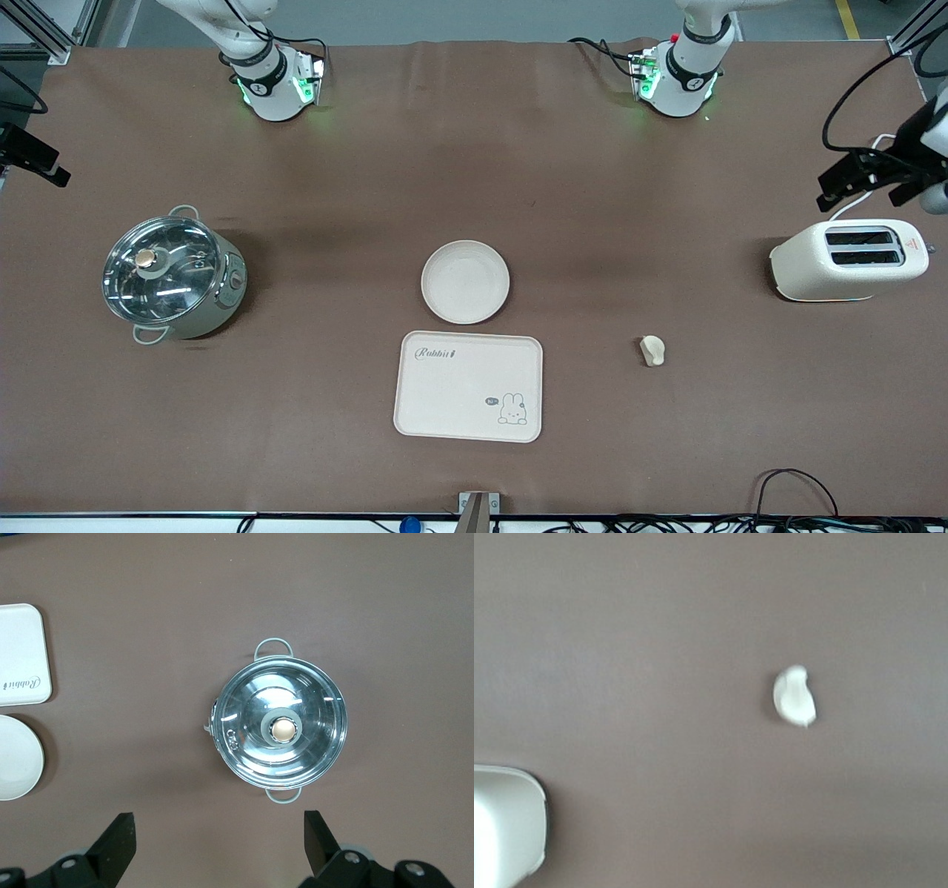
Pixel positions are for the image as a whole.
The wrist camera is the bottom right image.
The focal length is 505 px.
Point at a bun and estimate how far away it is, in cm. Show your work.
Position in the image: (793, 697)
Endpoints: (785, 670), (799, 725)
Size in the image = √((799 − 785)² + (725 − 670)²) = 57 px
True size ≈ 6.8 cm
Distance from the camera = focal length × true size ÷ size in the image = 505 × 6.8 ÷ 57 = 60.2 cm
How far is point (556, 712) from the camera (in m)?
0.63
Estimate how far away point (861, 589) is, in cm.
60.2
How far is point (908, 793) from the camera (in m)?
0.62
